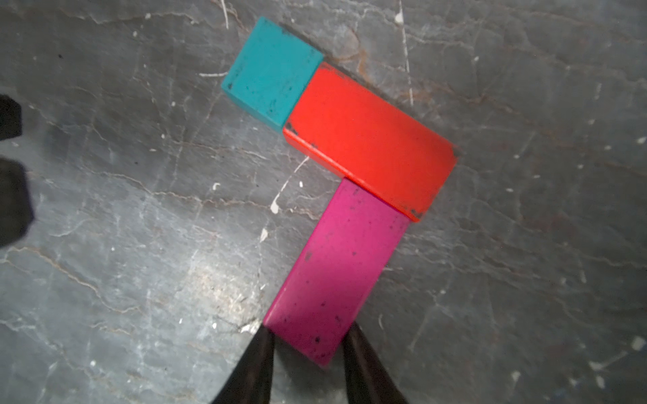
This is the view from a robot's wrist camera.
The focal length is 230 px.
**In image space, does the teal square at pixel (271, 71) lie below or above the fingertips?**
above

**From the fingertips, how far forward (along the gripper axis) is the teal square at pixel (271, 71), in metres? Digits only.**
0.033

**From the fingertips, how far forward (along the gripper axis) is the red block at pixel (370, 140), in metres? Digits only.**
0.019

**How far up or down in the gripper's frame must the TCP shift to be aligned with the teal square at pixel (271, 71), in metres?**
0.091 up

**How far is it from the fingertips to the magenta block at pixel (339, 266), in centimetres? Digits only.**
3.3

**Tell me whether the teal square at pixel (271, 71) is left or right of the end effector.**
left

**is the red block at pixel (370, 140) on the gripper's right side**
yes

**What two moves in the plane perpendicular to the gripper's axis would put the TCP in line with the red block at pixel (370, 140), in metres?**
0.020 right; 0.070 up

